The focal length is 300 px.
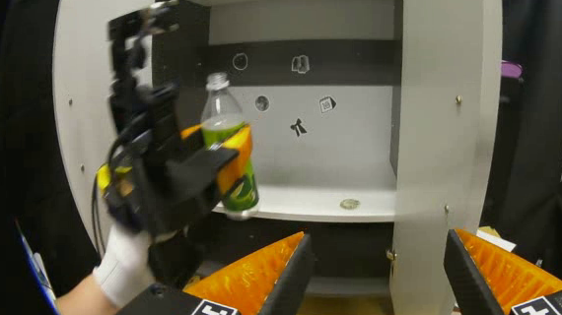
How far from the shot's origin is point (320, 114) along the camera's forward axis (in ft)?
2.174

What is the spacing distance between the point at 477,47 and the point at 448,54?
0.190ft

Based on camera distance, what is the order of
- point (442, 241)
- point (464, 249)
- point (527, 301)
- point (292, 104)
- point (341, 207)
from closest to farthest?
point (527, 301) → point (464, 249) → point (442, 241) → point (341, 207) → point (292, 104)

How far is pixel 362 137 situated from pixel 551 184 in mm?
991

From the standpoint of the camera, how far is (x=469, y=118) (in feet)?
0.570

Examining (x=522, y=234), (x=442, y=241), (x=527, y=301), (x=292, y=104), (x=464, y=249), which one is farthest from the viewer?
(x=522, y=234)

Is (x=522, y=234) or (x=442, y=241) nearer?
(x=442, y=241)

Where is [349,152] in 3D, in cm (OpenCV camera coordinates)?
(15.7, -1.4, 67.5)

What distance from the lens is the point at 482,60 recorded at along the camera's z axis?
0.146 meters

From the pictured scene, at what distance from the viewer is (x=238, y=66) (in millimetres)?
670

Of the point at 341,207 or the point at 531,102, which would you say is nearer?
the point at 341,207

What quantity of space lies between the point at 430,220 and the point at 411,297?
0.575 ft

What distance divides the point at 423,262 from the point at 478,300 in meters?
0.248

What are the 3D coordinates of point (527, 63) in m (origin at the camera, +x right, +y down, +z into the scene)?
(0.912, -0.407, 0.785)

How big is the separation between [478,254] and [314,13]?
636 mm

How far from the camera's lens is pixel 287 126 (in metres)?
0.689

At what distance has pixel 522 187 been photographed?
930mm

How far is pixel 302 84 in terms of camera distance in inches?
25.57

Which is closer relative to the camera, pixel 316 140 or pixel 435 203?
pixel 435 203

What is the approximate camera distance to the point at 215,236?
673 millimetres

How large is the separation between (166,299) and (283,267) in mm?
60

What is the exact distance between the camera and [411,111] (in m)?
0.342

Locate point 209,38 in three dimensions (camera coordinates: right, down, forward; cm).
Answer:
(-19.6, -31.7, 66.4)
